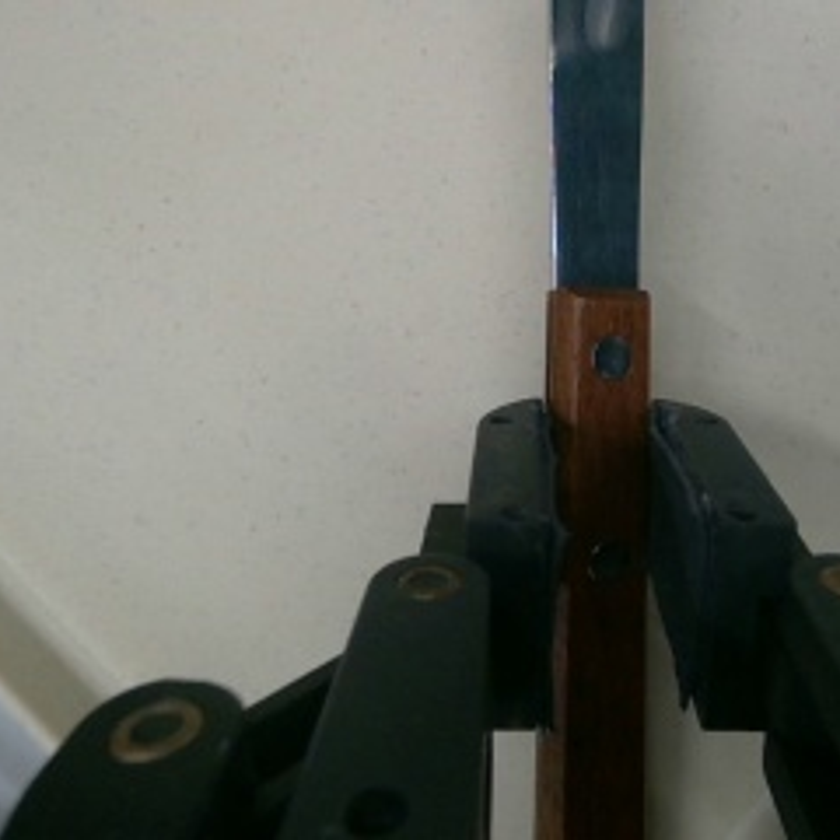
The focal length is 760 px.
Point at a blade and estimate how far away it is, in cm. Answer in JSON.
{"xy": [614, 85], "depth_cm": 9.1}
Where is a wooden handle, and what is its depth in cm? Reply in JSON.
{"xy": [589, 771], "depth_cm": 9.4}
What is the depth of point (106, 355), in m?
0.14
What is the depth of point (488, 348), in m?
0.13
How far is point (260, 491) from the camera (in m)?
0.14
